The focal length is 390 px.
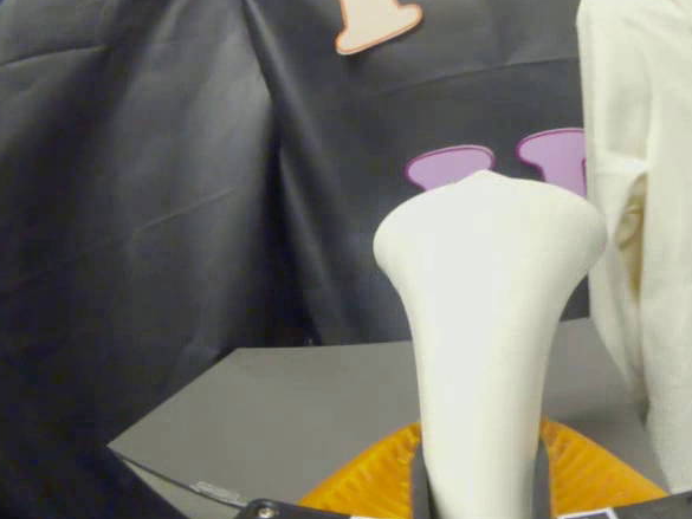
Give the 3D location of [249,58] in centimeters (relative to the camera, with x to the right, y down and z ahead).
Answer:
(-22.3, -42.2, 63.5)

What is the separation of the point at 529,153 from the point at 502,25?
0.257 m

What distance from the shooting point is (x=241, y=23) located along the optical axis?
0.621m

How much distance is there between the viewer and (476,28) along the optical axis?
499 millimetres

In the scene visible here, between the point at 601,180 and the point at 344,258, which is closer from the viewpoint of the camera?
the point at 601,180

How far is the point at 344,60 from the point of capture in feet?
1.990

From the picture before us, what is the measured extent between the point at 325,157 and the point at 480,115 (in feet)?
0.921

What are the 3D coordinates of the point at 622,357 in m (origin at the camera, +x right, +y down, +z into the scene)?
(0.247, 0.109, 0.280)

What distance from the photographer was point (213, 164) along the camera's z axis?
2.099 feet

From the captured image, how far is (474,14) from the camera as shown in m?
0.491

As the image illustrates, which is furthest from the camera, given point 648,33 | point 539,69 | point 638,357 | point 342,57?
point 342,57

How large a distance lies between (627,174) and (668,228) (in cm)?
5.8

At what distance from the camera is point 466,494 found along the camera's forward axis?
8.7cm

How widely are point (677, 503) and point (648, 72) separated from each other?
0.317m

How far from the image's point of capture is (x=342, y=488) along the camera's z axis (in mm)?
90

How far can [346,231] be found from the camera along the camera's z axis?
27.75 inches

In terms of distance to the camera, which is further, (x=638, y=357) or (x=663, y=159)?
(x=638, y=357)

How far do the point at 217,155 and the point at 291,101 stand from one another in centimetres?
17.1

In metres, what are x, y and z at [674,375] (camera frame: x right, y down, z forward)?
(0.260, 0.117, 0.221)

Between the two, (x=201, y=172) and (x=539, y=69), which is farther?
(x=201, y=172)

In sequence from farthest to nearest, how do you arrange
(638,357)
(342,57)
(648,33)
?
(342,57)
(638,357)
(648,33)

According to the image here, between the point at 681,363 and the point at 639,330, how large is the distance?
53 millimetres

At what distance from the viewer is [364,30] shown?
1.875ft
